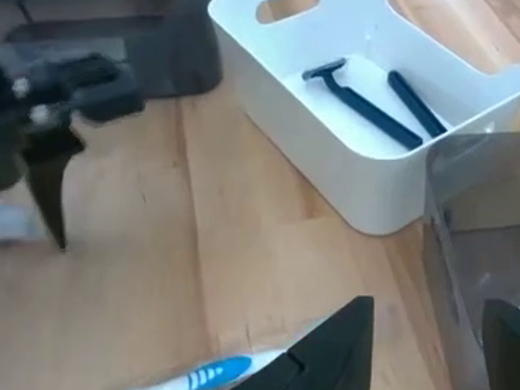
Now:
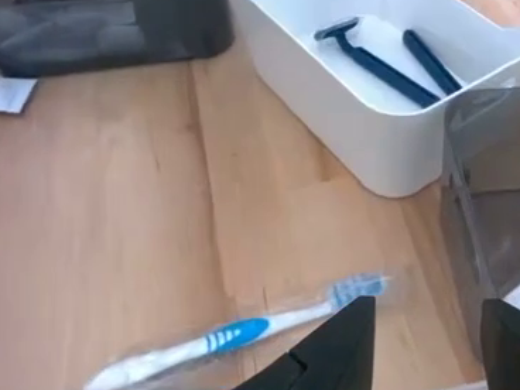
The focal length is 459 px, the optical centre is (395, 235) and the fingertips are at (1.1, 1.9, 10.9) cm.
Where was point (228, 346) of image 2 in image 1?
[209, 385]
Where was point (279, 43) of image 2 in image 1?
[264, 83]
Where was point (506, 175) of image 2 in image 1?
[487, 214]
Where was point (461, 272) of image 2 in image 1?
[442, 310]
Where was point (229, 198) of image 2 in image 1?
[214, 234]
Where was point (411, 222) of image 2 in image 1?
[394, 260]
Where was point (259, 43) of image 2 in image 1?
[245, 82]
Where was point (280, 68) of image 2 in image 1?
[265, 107]
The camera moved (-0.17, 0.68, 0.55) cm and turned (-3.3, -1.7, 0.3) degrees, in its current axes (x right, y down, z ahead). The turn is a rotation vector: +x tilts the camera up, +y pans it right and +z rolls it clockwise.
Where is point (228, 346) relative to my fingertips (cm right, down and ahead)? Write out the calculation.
Same point in image 1: (209, 385)
Lens distortion: small
Without the rotation = (209, 385) rotated by (3.3, 1.7, -0.3) degrees = (228, 356)
Shift in y = 356 − 346 = 10 px
Pixels from centre = 356 − 235 = 121 px
Depth = (focal length × move down − pixels from centre × move ahead) ÷ shift = (459 × 0.68 − 121 × 0.55) ÷ 10 = (312.12 − 66.55) ÷ 10 = 245.57 ÷ 10 = 24.6 cm
Right of the camera = (x − centre x) × depth ÷ focal length = (228 − 395) × 24.6 ÷ 459 = -9.0 cm
Down from the camera = (y − centre y) × depth ÷ focal length = (346 − 235) × 24.6 ÷ 459 = 5.9 cm
From the fingertips = (right, down, depth) − fingertips = (-9.0, 5.9, 24.6) − (1.1, 1.9, 10.9) = (-10.1, 4.0, 13.7) cm
Is that point where the fingertips would close? no
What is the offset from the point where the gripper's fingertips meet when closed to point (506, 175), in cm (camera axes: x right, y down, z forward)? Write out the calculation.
Same point in image 1: (487, 214)
Lens distortion: small, but the shift is too small to rely on once the turn is undone
Estimated depth ≈ 28.9 cm
Right of the camera = (x − centre x) × depth ÷ focal length = (506 − 395) × 28.9 ÷ 459 = 7.0 cm
Down from the camera = (y − centre y) × depth ÷ focal length = (175 − 235) × 28.9 ÷ 459 = -3.8 cm
From the fingertips = (right, down, depth) − fingertips = (7.0, -3.8, 28.9) − (1.1, 1.9, 10.9) = (5.9, -5.7, 18.0) cm
Is that point where the fingertips would close? no
